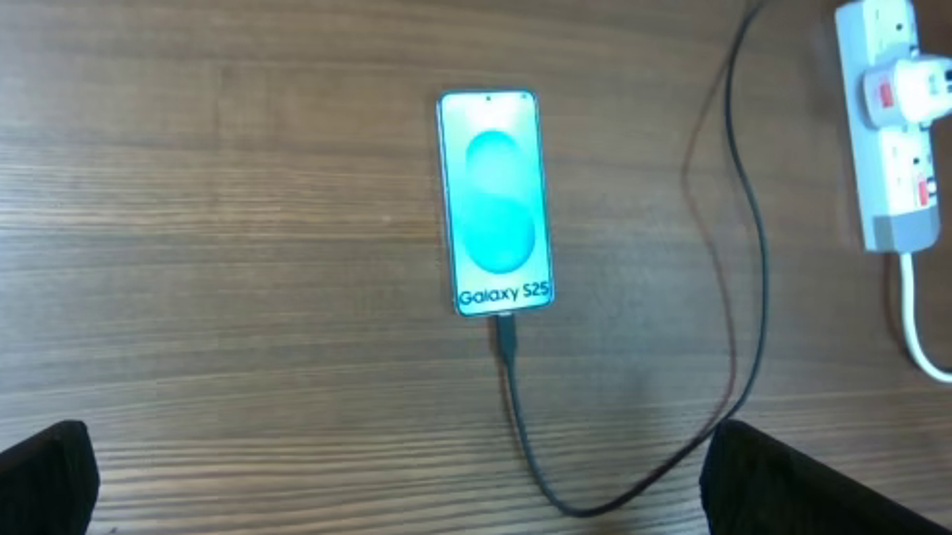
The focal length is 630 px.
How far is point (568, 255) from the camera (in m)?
0.44
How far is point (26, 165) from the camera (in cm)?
34.8
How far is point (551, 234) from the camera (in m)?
0.44
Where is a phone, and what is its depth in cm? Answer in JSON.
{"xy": [487, 118], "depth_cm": 41.5}
